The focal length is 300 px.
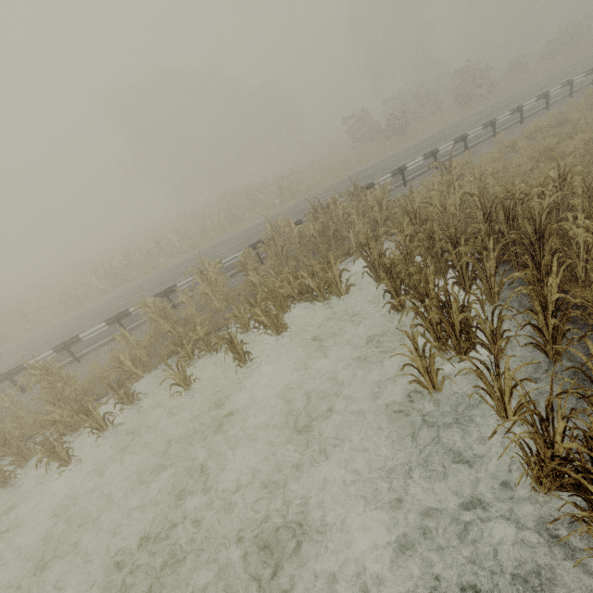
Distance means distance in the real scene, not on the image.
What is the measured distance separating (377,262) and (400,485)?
18.0 ft

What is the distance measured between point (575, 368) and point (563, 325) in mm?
1008

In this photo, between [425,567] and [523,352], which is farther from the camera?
[523,352]

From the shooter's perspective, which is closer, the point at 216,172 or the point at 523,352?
the point at 523,352

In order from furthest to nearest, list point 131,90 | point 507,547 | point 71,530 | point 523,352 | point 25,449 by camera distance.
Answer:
point 131,90, point 25,449, point 71,530, point 523,352, point 507,547

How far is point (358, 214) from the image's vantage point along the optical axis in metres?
10.6

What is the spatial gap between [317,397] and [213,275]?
543cm

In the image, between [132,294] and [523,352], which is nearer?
[523,352]

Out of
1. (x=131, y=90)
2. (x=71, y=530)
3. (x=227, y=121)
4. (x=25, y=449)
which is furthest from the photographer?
(x=227, y=121)

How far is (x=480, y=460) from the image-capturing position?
165 inches

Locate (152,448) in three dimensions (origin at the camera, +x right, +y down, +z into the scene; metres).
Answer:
(-3.52, 3.72, 7.24)

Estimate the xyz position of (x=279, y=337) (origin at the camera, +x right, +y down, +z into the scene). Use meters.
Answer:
(-0.48, 1.16, 8.38)

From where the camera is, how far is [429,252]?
7.51m

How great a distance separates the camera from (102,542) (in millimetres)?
5660

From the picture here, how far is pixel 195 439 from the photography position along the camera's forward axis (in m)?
6.96

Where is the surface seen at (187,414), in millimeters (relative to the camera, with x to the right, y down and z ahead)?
(-2864, 3108, 7801)

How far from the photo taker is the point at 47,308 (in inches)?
794

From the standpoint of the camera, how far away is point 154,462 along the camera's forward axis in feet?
22.5

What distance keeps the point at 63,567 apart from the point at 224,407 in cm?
392

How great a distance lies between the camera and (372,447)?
16.5ft

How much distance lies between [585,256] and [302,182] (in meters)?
21.8

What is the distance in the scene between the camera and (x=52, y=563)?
5680 millimetres
